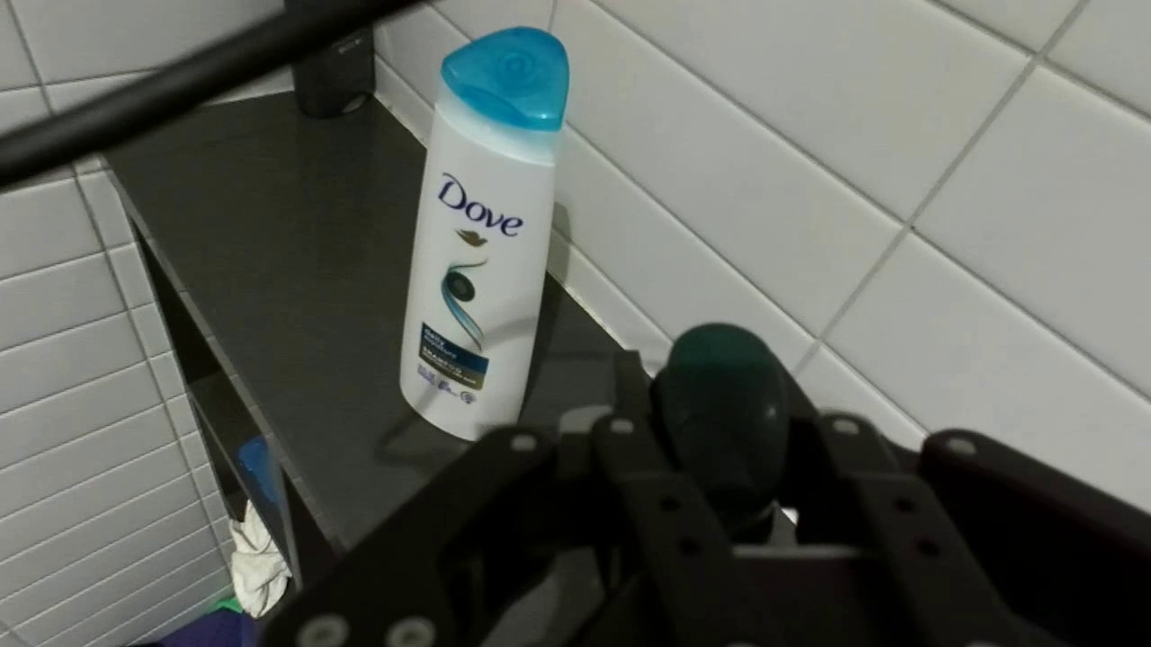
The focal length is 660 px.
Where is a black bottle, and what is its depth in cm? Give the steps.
Pixel: (334, 75)
Opposite edges: (295, 98), (373, 61)
Size in the image = √((373 − 295)² + (98 − 61)²) = 86 px
Physical size ≈ 7.1 cm
Depth = focal length × physical size / size in the image = 660 × 7.1 / 86 = 54.5 cm
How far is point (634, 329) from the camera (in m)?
0.44
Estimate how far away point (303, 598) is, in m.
0.08
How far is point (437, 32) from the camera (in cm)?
49.0
